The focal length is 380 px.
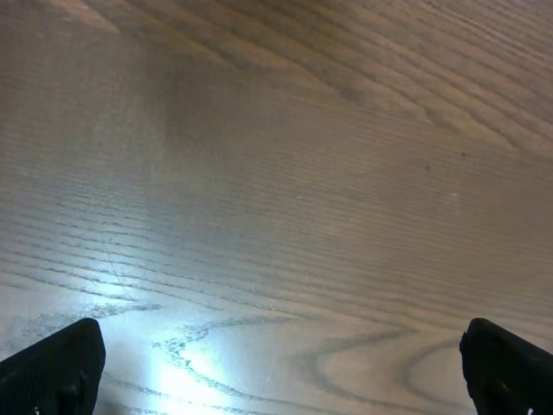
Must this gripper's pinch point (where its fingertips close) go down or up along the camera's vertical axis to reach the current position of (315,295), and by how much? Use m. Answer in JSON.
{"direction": "down", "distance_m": 0.039}

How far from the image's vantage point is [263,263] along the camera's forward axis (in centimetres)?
29.4

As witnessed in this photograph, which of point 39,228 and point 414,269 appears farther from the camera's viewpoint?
point 414,269

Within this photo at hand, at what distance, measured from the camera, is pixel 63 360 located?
0.269ft

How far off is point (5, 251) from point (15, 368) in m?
0.22

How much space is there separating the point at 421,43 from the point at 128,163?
0.25 meters

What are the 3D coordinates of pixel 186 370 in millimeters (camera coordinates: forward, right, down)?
(289, -70, 126)

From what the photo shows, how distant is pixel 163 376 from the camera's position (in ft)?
0.94

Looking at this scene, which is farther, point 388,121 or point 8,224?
point 388,121

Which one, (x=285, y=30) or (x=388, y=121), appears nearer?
(x=285, y=30)

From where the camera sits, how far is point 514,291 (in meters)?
0.36

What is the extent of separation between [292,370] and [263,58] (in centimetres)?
25.0

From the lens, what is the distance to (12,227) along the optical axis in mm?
246

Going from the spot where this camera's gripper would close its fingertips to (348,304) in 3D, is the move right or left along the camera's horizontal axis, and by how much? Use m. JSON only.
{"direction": "right", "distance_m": 0.062}

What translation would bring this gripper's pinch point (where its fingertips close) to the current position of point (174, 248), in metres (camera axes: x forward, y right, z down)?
(0.180, -0.075, -0.004)

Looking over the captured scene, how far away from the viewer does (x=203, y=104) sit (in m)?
0.27

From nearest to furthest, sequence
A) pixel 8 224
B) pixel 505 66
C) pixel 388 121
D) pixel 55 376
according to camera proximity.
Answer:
pixel 55 376, pixel 8 224, pixel 388 121, pixel 505 66

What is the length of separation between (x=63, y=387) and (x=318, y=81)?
25.8 centimetres

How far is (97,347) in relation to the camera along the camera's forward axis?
9.6 cm

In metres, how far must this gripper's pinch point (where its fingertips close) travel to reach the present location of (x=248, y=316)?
0.21

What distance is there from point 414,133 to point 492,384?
0.864 feet

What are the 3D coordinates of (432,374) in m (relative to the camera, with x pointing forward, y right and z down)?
(0.351, 0.148, 0.158)

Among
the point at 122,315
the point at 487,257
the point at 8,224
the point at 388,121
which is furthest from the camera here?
the point at 487,257

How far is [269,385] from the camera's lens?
1.013 feet

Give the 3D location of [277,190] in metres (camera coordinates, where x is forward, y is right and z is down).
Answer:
(0.289, 0.000, -0.013)

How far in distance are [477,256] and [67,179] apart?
0.35m

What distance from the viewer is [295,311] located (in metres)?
0.31
